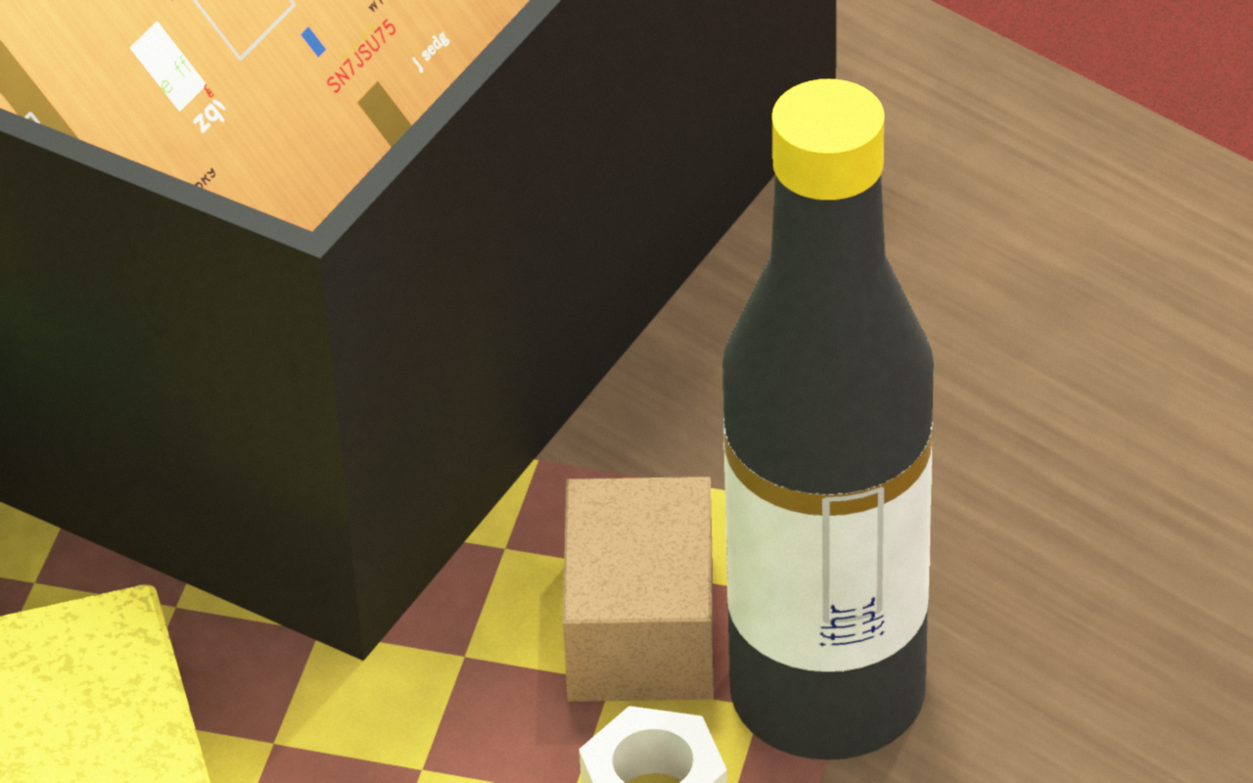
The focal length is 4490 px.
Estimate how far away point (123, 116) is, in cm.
139.3
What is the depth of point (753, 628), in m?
1.326
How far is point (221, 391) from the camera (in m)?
1.334
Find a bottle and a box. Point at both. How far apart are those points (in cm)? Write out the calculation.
Bottle: pixel (827, 451), depth: about 125.9 cm
Box: pixel (638, 589), depth: about 135.3 cm
Gap in the image plane: about 6.8 cm
Depth gap = 135.3 - 125.9 = 9.4 cm
Straight-line distance = sqrt(gap in the image plane^2 + depth gap^2) = sqrt(6.8^2 + 9.4^2) = 11.6 cm
